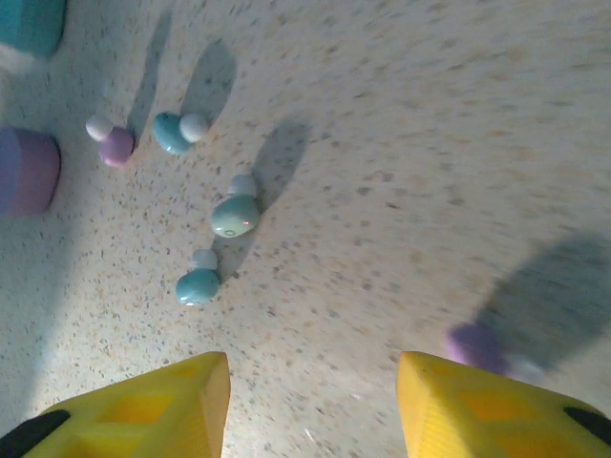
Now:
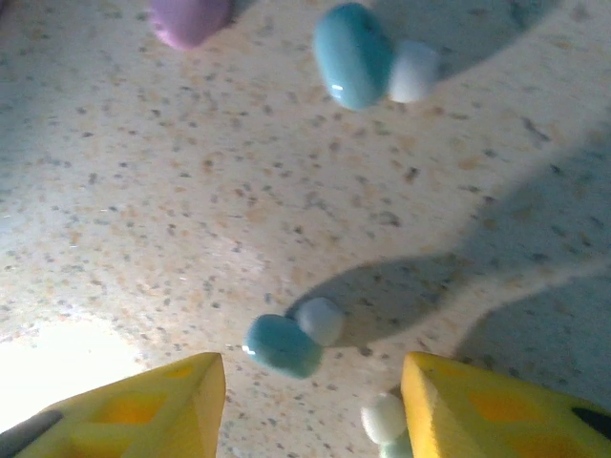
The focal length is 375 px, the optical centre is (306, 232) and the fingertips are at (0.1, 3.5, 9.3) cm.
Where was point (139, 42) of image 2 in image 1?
[107, 174]
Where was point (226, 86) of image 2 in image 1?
[142, 173]
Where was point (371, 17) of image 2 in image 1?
[167, 113]
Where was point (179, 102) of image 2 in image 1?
[127, 192]
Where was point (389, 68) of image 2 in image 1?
[179, 128]
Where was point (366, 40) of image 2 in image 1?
[165, 123]
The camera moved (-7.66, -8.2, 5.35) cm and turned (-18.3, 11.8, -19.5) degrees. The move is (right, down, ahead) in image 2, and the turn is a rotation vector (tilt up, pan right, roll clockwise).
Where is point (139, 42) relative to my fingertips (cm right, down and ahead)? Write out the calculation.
Same point in image 1: (107, 174)
Lens distortion: small
Without the rotation = (107, 174) rotated by (18.3, -11.8, 19.5) degrees = (19, -83)
Shift in y = -83 - 42 = -125 px
Pixels from centre = -83 - 232 = -315 px
Depth = (focal length * move down - pixels from centre * move ahead) / shift = (375 * (-8.2) - (-315) * 5.35) / (-125) = (-3075 - (-1685.25)) / (-125) = -1389.75 / (-125) = 11.1 cm
Right of the camera ≈ -5.0 cm
Down from the camera ≈ -5.8 cm
Offset = (right, down, depth) - fingertips = (-5.0, -5.8, 11.1) - (0.1, 3.5, 9.3) = (-5.1, -9.3, 1.8) cm
Is that point where the fingertips would close? no
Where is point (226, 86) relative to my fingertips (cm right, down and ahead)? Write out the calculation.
Same point in image 1: (142, 173)
Lens distortion: small
Without the rotation = (142, 173) rotated by (18.3, -11.8, 19.5) degrees = (69, -62)
Shift in x = 69 - 226 = -157 px
Pixels from centre = 69 - 306 = -237 px
Depth = (focal length * move right - pixels from centre * move ahead) / shift = (375 * (-7.66) - (-237) * 5.35) / (-157) = (-2872.5 - (-1267.95)) / (-157) = -1604.55 / (-157) = 10.2 cm
Right of the camera = (x - centre x) * depth / focal length = (226 - 306) * 10.2 / 375 = -2.2 cm
Down from the camera = (y - centre y) * depth / focal length = (86 - 232) * 10.2 / 375 = -4.0 cm
Offset = (right, down, depth) - fingertips = (-2.2, -4.0, 10.2) - (0.1, 3.5, 9.3) = (-2.3, -7.5, 0.9) cm
Is that point where the fingertips would close? no
